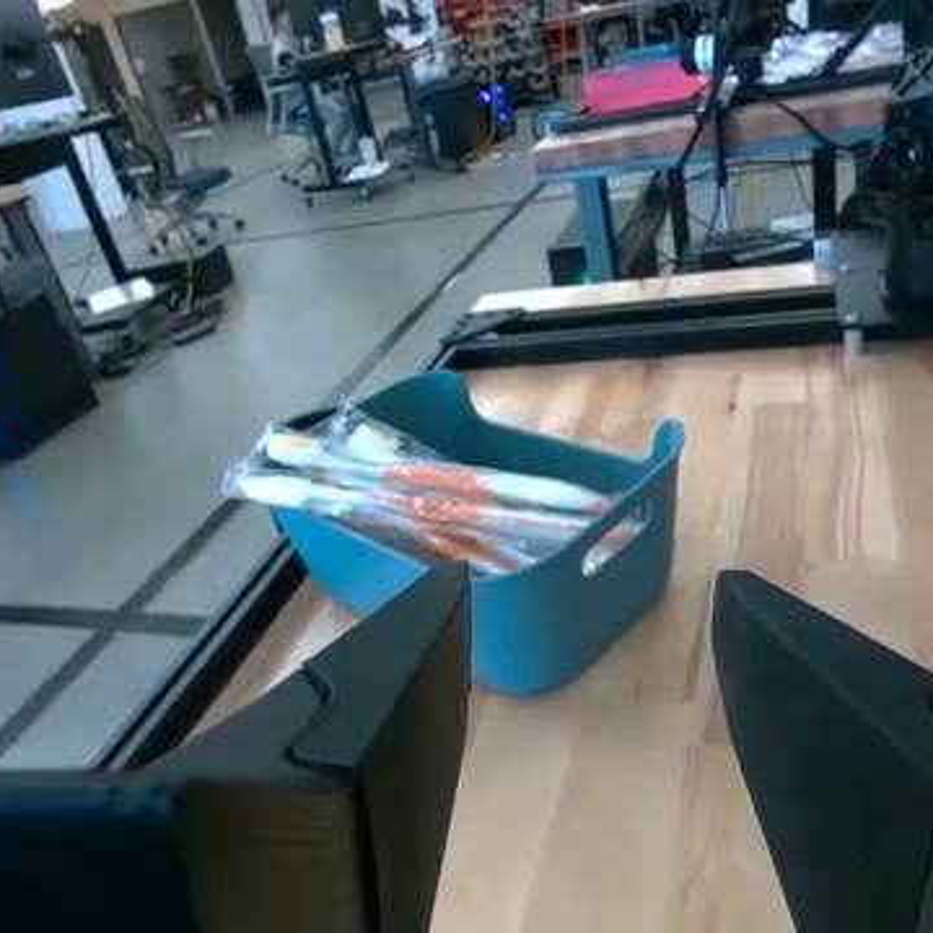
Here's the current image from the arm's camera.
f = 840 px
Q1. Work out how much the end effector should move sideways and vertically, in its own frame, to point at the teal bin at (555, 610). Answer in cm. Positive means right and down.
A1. (0.2, 11.3)

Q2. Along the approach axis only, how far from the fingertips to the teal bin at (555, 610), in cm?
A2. 20.5

